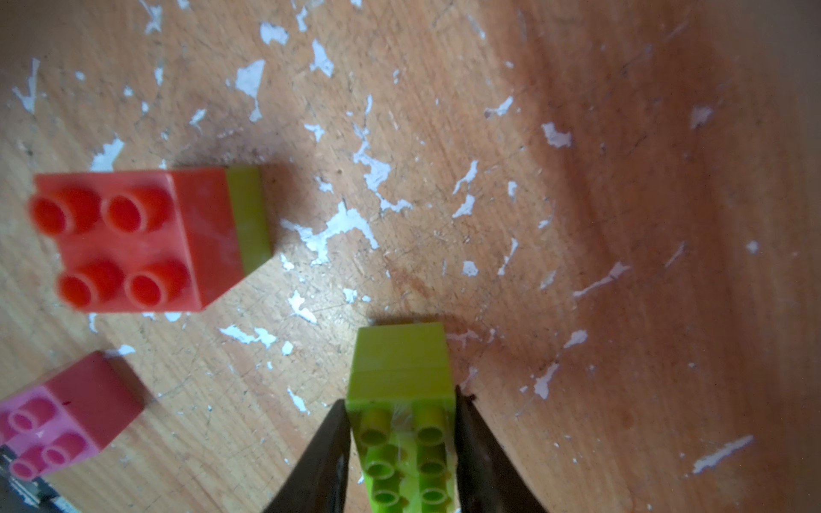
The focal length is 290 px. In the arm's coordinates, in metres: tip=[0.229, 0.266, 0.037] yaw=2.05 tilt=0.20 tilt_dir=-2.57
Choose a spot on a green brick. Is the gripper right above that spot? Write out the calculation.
Green brick: at (400, 364)
Going straight down, the gripper lands at: (404, 414)
Error right in the image: about -0.002 m
Error up in the image: about 0.017 m
Image right, in the arm's axes = (cos(yaw), sin(yaw)) = (cos(2.05), sin(2.05)) = (-0.461, 0.887)
Image up, in the arm's axes = (-sin(yaw), cos(yaw)) = (-0.887, -0.461)
Move = error right * image right + error up * image up = -0.002 * (-0.461, 0.887) + 0.017 * (-0.887, -0.461) = (-0.014, -0.010) m
Target = tip + move = (0.229, 0.266) + (-0.014, -0.010) = (0.215, 0.256) m
Length of the move = sqrt((-0.014)^2 + (-0.010)^2) = 0.017 m
Lined up (within 0.02 m)? 0.017 < 0.02, so yes
